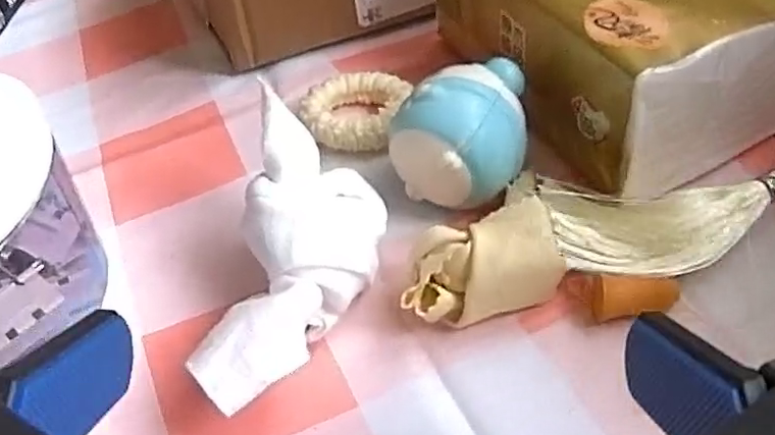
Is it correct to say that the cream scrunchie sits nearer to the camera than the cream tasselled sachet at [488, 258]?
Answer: no
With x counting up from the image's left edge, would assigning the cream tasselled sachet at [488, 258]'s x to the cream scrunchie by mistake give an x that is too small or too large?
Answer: too large
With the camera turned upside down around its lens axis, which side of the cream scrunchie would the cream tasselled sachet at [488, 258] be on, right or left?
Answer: left
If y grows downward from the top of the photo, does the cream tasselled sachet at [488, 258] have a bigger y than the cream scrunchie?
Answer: yes
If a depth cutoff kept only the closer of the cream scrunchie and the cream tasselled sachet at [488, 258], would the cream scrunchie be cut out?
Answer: yes
